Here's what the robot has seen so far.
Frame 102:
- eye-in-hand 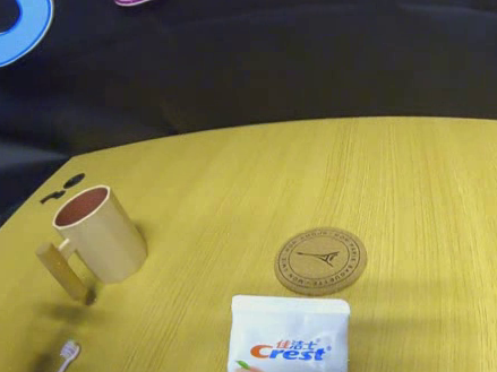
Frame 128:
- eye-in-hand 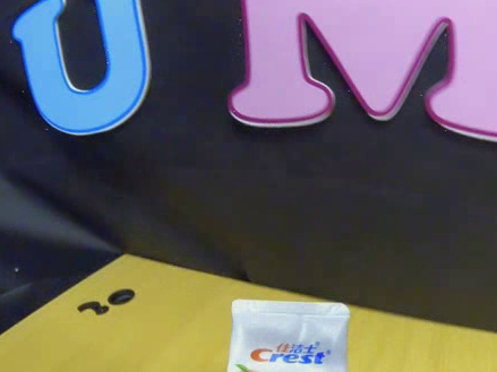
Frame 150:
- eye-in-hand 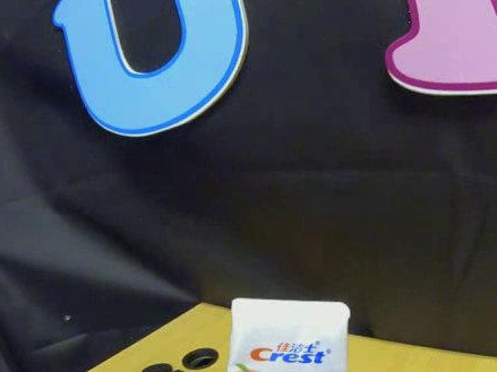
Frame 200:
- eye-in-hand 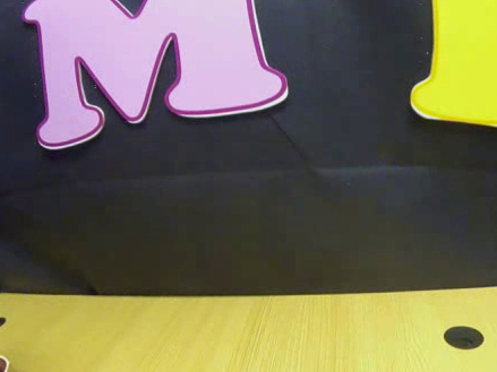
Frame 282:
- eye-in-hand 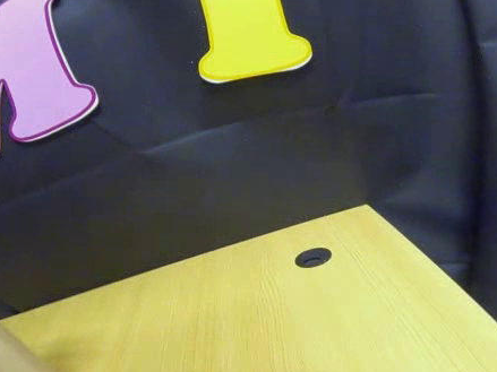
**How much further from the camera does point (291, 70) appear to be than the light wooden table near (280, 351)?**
187mm.

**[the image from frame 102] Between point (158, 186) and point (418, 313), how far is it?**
437mm.

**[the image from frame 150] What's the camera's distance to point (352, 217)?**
359mm.

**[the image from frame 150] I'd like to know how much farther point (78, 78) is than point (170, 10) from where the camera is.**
117mm.

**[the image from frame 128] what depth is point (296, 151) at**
439mm.

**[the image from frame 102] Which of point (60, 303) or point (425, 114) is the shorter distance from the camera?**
Point (60, 303).

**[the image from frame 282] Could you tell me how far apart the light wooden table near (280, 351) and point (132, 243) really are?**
365mm.

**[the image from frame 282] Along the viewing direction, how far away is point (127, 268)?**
608mm.

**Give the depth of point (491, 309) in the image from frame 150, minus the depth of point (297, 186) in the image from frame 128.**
-169mm.

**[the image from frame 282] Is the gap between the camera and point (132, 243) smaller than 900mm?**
Yep.

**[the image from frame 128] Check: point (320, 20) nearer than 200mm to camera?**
Nope.

